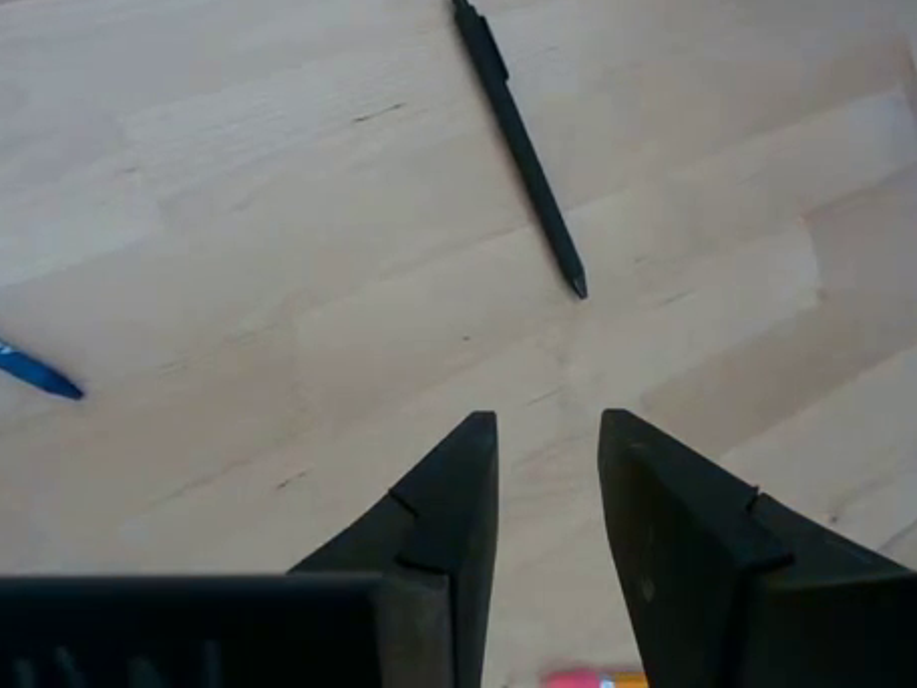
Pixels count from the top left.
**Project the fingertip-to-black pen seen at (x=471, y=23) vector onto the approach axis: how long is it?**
Roughly 0.216 m ahead of the tips.

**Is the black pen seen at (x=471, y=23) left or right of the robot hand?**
It's left for the black pen seen at (x=471, y=23).

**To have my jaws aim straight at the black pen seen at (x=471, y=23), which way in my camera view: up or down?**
Nudge it up.

